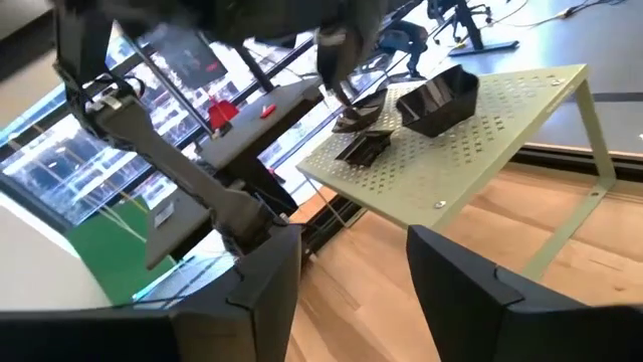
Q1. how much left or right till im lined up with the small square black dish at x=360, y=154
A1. Right 30 mm

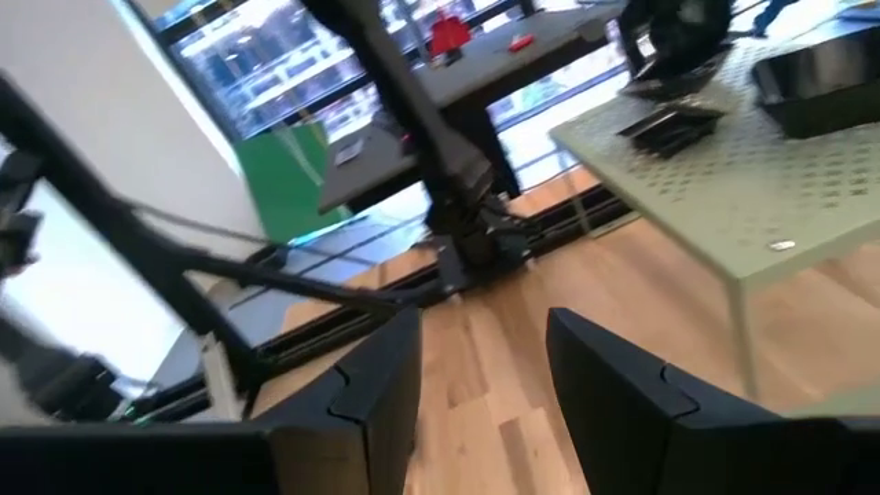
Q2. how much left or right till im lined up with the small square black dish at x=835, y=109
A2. Right 231 mm

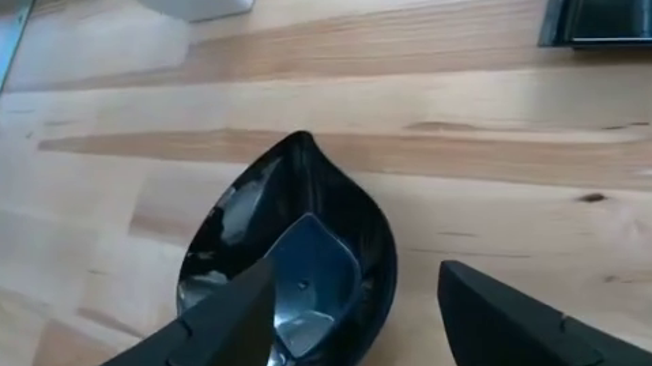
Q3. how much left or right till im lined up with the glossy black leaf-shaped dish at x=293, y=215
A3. Left 22 mm

